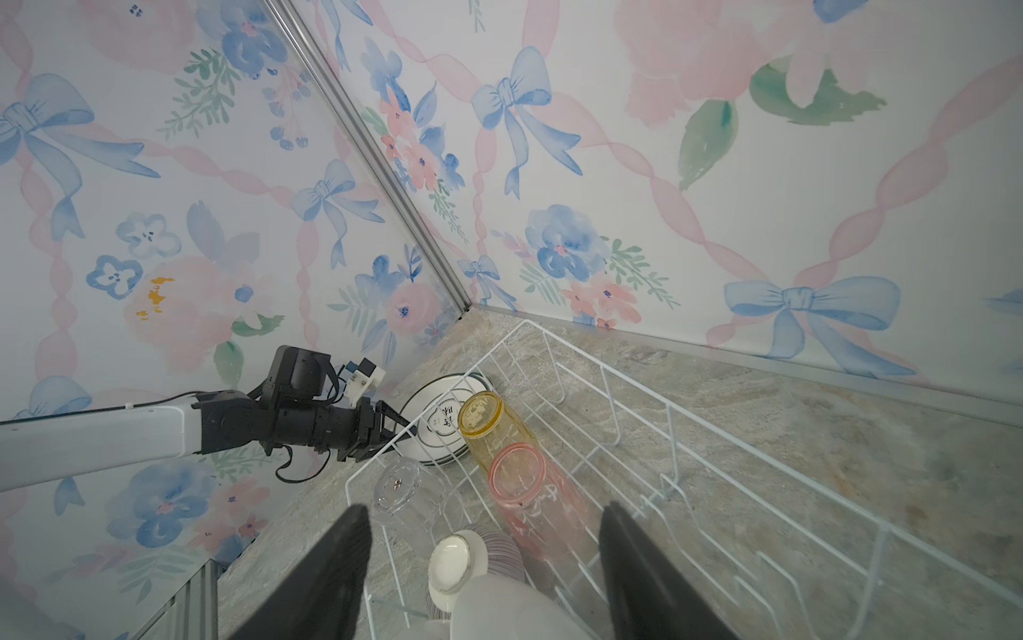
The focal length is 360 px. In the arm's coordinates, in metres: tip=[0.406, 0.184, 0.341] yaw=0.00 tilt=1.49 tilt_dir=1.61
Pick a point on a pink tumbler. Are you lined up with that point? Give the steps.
Pink tumbler: pixel (545, 510)
Going straight down, the gripper lands: below the image
Gap right in the image ≈ -0.047 m
Gap up in the image ≈ 0.145 m
Image right, in the arm's axes = (cos(yaw), sin(yaw)) = (cos(0.00), sin(0.00)) = (1.000, 0.000)
Image up, in the arm's axes = (-sin(yaw), cos(yaw)) = (0.000, 1.000)
Move = gap right × image right + gap up × image up = -0.047 × (1.000, 0.000) + 0.145 × (0.000, 1.000) = (-0.047, 0.145) m
New position = tip + move = (0.406, 0.184) + (-0.047, 0.145) = (0.359, 0.329) m
Distance to move = √((-0.047)² + 0.145²) = 0.152 m
Lined up (within 0.02 m)? 0.152 ≥ 0.02, so no
